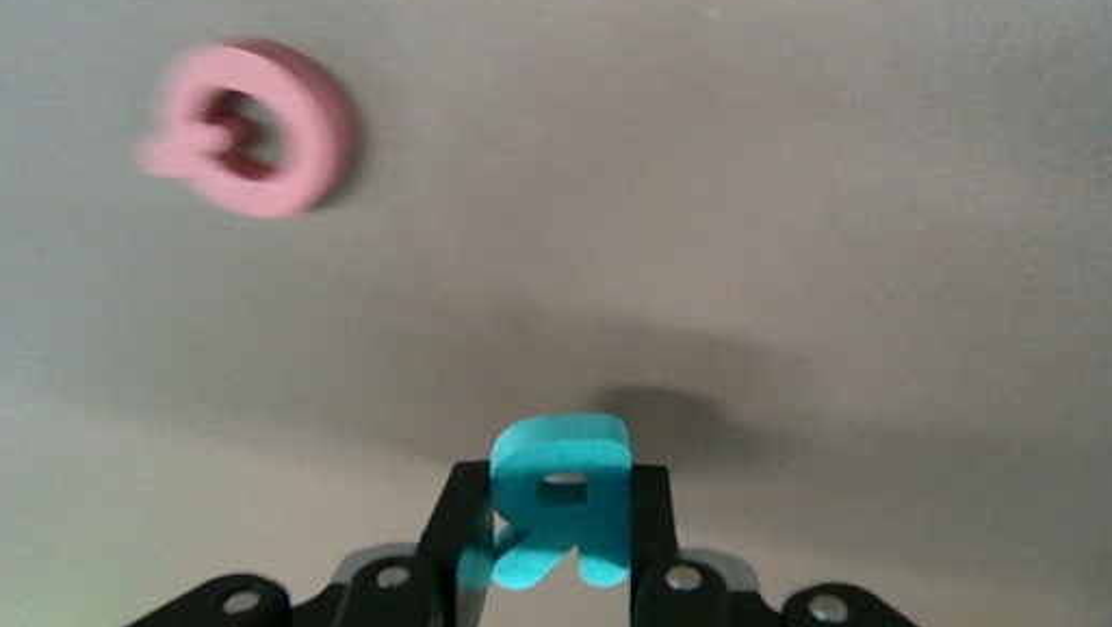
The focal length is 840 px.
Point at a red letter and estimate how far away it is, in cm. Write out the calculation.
Position in the image: (248, 126)
Endpoints: (167, 83), (347, 173)
Size in the image = sqrt((347 - 167)**2 + (173 - 83)**2) = 201 px
Actual size ~ 3.4 cm
Distance from the camera = focal length * actual size / size in the image = 840 * 3.4 / 201 = 14.2 cm
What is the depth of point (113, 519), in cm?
21.4
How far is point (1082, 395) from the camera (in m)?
0.152
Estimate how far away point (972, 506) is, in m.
0.167
